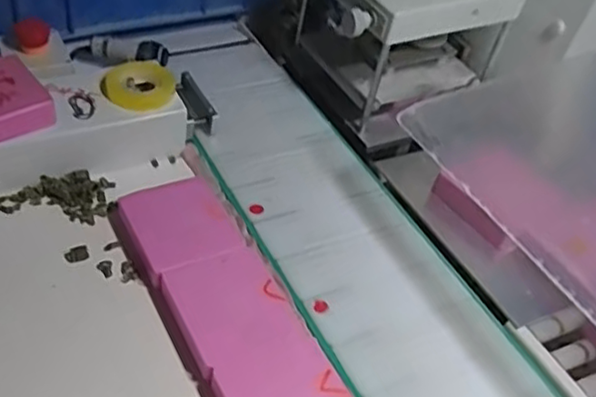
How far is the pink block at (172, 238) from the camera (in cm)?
44.8
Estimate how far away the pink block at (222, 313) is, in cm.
40.7
